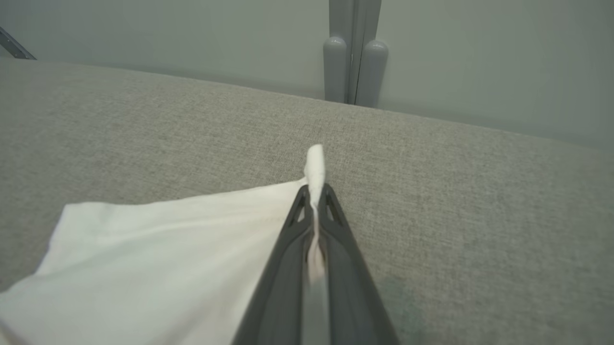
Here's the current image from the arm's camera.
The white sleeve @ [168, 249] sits 9.2 cm from the camera.
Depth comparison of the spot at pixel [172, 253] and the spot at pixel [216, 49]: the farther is the spot at pixel [216, 49].
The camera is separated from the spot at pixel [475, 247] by 9.2 cm.
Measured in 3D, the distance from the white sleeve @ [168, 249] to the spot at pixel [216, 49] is 46.8 cm.
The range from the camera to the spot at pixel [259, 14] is 37.2 cm.
